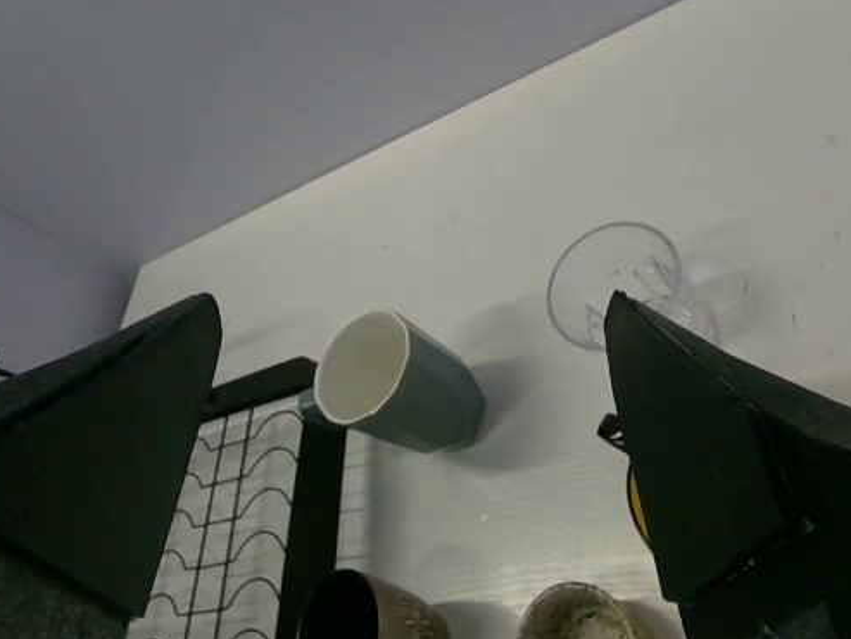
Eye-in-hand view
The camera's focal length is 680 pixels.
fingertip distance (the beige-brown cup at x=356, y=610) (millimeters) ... 365
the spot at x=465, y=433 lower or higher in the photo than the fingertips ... lower
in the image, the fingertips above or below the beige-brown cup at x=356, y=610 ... above
